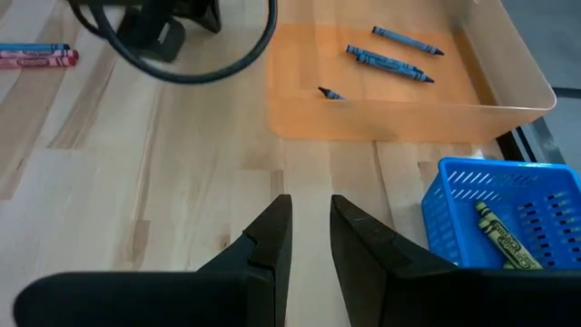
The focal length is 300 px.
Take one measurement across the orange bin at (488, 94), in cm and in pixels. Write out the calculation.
True size ~ 26.1 cm
Opposite edges: (266, 71), (539, 71)
Size in pixels = 539 - 266 = 273 px
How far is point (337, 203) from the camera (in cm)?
9.8
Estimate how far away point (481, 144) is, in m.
0.304
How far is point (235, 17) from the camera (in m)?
0.360
